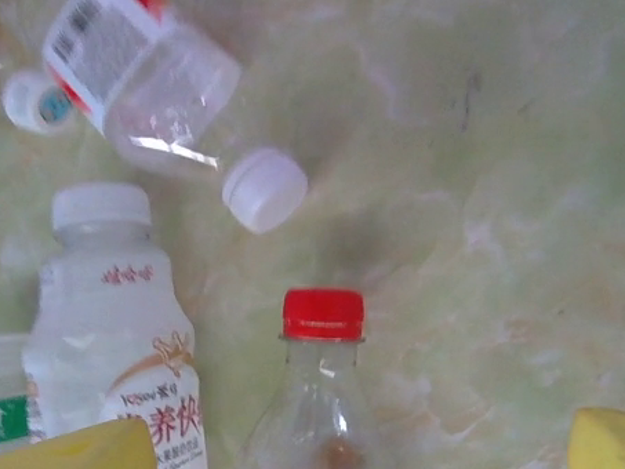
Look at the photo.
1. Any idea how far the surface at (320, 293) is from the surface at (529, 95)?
5 inches
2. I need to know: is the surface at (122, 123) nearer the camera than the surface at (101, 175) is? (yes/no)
yes
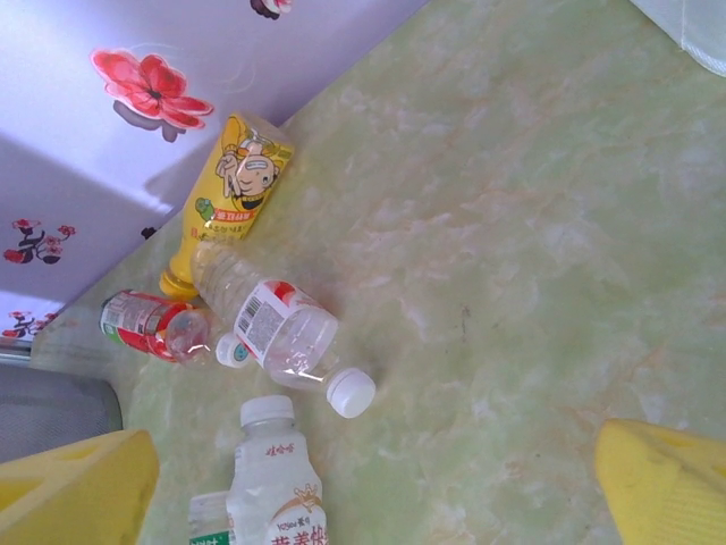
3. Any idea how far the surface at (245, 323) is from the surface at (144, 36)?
11 inches
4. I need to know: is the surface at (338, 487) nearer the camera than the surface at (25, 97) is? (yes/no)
yes
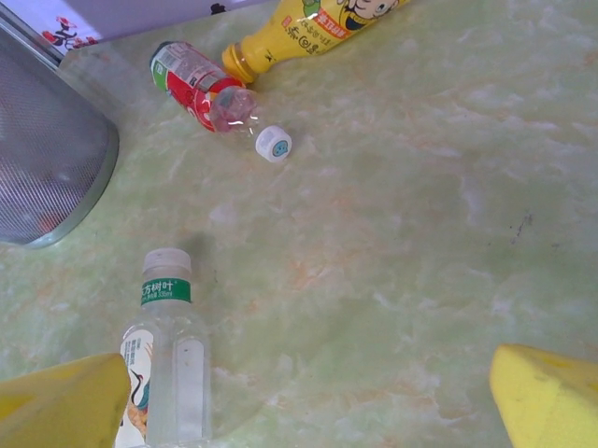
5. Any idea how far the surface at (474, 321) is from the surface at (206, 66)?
13 inches
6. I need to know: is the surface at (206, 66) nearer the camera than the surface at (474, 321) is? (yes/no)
no
